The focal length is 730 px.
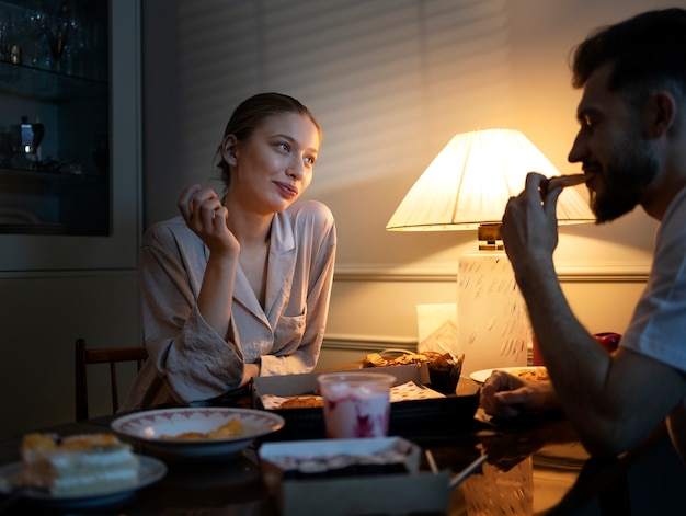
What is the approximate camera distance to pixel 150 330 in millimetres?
1610

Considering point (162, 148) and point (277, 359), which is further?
point (162, 148)

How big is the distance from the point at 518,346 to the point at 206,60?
1.70m

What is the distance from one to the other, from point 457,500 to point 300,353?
1010 mm

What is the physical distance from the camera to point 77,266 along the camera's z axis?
8.67ft

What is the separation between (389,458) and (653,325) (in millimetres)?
445

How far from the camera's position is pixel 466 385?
1.40 m

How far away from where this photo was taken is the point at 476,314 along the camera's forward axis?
171 cm

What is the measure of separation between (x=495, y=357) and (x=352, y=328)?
0.73 m

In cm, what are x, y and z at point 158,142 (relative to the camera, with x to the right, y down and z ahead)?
(-73, -45, 286)

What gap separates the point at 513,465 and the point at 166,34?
7.74 ft

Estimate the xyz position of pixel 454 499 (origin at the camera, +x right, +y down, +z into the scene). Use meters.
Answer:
(0.13, 0.29, 0.86)

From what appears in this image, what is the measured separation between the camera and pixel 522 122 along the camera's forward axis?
2.02 metres

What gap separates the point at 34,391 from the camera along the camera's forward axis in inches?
99.0

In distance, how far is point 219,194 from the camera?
2.58 m

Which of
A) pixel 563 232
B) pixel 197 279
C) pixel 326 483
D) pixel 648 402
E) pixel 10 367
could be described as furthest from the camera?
pixel 10 367

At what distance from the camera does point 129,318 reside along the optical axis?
111 inches

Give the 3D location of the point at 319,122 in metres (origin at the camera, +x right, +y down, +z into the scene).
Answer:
(-0.08, -0.45, 2.39)

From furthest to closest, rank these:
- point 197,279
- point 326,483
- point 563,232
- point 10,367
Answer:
1. point 10,367
2. point 563,232
3. point 197,279
4. point 326,483

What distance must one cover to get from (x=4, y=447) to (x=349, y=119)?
1568mm

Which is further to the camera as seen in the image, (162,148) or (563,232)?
(162,148)

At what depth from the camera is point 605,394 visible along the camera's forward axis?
982 mm

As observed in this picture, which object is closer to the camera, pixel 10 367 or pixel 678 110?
pixel 678 110
